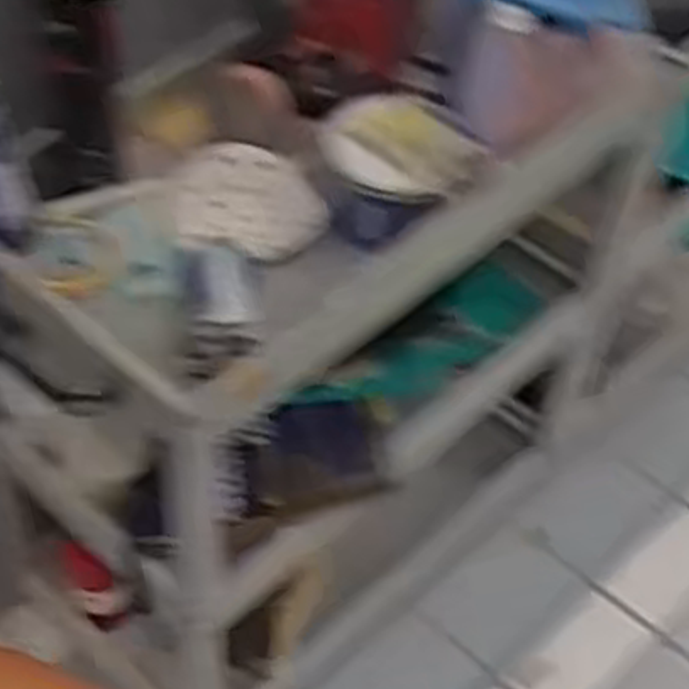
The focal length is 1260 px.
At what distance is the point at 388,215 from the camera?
1.141 meters

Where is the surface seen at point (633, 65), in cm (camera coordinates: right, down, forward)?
(28.1, -27.1, 127.8)

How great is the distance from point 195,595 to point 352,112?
0.486 m

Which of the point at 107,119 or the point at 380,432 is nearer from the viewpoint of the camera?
the point at 107,119

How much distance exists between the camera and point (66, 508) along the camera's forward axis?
1.237 m

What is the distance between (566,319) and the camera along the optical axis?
59.50 inches

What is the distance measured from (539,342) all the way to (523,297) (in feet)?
0.198

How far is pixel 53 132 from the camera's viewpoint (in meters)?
1.122

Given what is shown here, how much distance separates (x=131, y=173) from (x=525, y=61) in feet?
1.274

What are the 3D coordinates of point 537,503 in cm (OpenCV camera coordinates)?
(25.8, 21.4, 170.5)

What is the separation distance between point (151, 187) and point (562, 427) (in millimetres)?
904

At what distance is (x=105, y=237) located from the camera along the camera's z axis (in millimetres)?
1136

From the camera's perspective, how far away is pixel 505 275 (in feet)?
4.950

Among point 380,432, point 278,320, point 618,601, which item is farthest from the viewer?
point 618,601

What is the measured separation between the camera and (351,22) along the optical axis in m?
1.271

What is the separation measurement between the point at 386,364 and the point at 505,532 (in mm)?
387

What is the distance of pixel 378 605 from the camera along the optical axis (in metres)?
1.573

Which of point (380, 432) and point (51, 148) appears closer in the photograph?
point (51, 148)

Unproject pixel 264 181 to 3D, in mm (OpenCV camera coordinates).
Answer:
(-74, -149, 1174)

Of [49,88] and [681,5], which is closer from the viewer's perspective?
[49,88]

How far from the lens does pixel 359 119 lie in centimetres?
118.8

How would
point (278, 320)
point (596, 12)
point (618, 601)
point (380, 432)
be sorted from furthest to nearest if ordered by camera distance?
point (618, 601), point (380, 432), point (596, 12), point (278, 320)

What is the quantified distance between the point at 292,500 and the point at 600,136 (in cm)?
43.8
